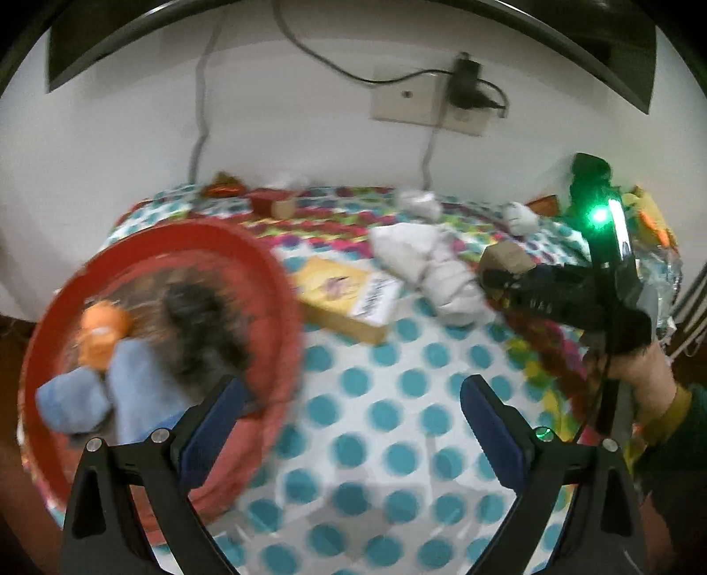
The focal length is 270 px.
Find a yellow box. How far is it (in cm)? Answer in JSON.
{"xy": [349, 300], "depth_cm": 21.2}
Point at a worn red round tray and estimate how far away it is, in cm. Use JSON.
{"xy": [219, 248], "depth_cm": 27.7}
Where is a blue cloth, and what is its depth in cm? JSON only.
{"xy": [148, 398], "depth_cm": 13.8}
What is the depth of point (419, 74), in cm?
26.2
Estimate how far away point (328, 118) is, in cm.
32.0
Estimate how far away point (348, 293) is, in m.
0.217
